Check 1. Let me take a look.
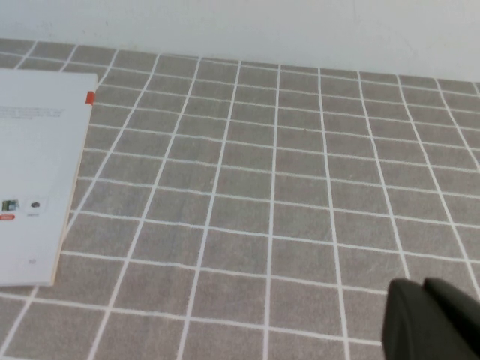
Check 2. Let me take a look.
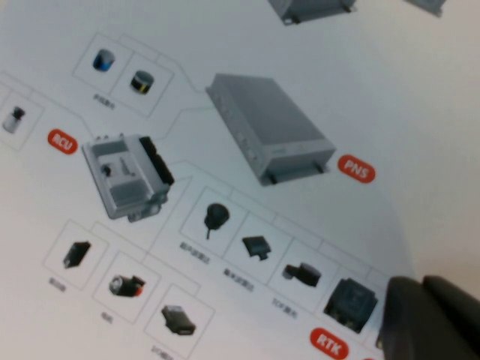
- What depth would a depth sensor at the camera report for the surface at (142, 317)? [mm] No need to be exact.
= 142
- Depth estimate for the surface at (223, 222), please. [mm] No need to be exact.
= 142
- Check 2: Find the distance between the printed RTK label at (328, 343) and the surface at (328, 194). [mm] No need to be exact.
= 44
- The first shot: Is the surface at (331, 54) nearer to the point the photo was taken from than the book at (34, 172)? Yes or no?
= no
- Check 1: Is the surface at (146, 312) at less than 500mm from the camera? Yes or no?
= yes
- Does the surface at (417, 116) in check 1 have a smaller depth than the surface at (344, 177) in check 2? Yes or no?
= no
